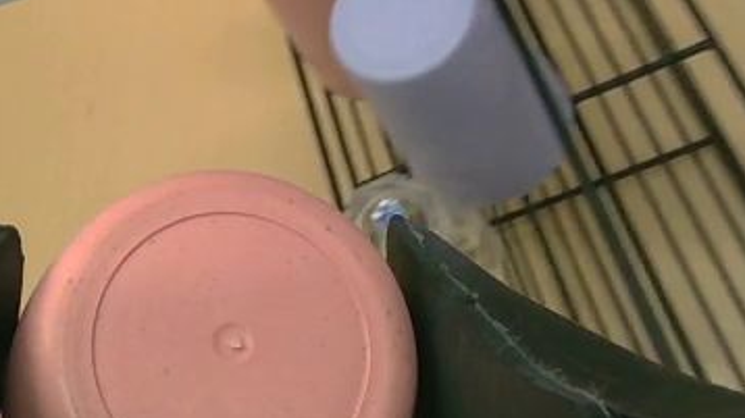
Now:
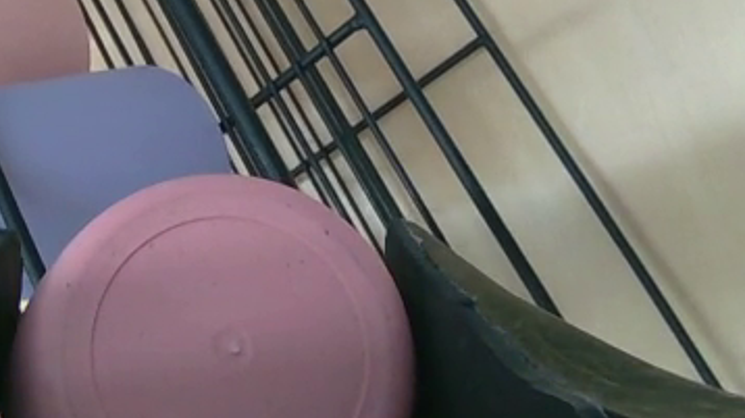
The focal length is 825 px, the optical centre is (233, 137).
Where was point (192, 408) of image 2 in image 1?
moved
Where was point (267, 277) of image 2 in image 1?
moved
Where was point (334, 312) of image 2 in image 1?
moved
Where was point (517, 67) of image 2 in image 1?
[733, 167]
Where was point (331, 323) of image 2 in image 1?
moved
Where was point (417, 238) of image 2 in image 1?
on the gripper
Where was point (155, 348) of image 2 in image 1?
moved
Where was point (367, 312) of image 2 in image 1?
moved
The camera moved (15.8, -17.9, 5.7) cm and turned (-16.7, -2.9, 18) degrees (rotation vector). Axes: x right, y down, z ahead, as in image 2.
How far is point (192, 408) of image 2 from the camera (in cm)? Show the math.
Match in image 1: it moved, so can't triangulate
Depth ~ 10.7 cm
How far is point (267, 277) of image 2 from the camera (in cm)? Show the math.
Match in image 1: it moved, so can't triangulate
Depth ~ 11.6 cm
